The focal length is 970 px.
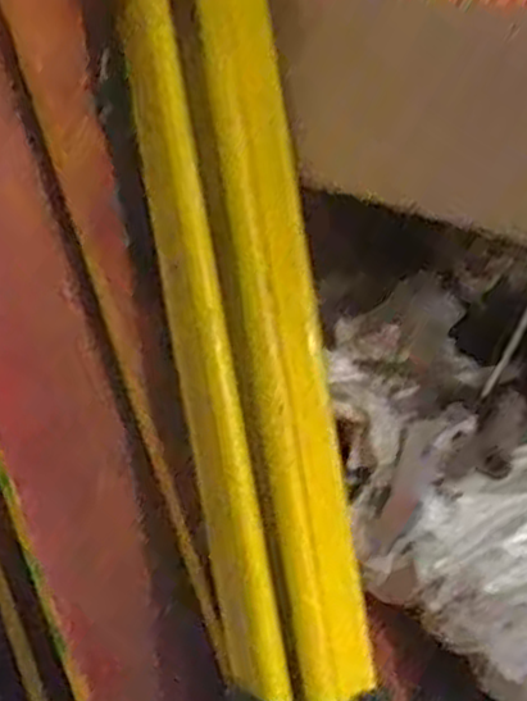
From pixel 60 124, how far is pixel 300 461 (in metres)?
0.35

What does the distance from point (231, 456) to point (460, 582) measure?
0.30 m

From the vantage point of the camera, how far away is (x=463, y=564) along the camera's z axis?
909 mm

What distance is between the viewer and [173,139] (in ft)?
2.48

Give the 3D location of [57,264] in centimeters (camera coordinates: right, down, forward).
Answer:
(-16.8, -7.0, 78.4)

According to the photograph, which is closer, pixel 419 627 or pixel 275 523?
pixel 275 523

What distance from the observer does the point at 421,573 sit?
923 mm

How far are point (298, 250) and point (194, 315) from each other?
0.10m

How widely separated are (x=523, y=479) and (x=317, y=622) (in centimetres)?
31.5

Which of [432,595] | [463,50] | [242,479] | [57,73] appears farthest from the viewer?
[432,595]

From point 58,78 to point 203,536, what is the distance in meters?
0.40

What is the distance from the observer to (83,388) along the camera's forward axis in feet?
2.61

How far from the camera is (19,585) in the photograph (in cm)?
89.6

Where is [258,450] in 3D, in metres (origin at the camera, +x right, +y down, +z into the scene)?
(-0.004, 0.075, 0.723)

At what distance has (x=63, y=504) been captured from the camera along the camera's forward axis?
0.81 metres

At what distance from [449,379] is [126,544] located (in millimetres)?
388

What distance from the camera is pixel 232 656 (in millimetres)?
749

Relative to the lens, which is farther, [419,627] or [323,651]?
[419,627]

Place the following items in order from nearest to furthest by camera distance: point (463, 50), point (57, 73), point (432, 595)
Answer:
point (463, 50) < point (57, 73) < point (432, 595)

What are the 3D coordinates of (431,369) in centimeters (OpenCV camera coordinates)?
(17.4, 2.1, 102.2)

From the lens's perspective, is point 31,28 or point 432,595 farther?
point 432,595

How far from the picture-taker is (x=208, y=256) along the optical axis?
746mm

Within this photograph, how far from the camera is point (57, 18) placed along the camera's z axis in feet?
2.71
